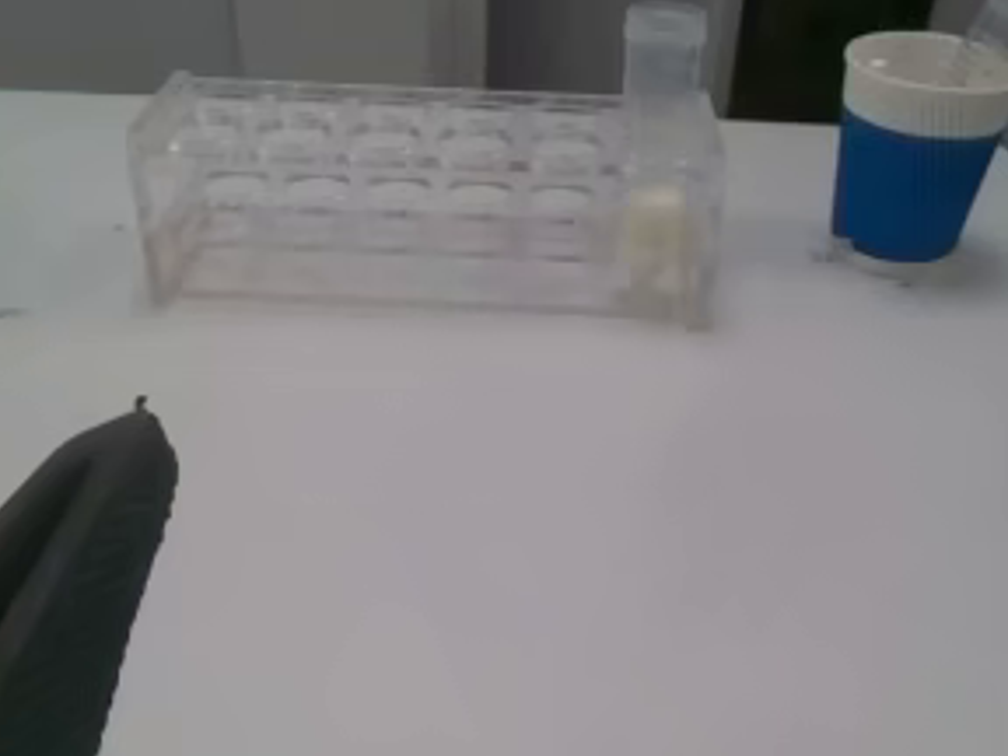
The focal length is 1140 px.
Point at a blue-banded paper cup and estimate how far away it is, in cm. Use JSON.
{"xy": [932, 85], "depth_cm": 46.2}
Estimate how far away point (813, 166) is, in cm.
61.7
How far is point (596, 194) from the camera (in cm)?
45.3
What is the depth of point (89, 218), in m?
0.543
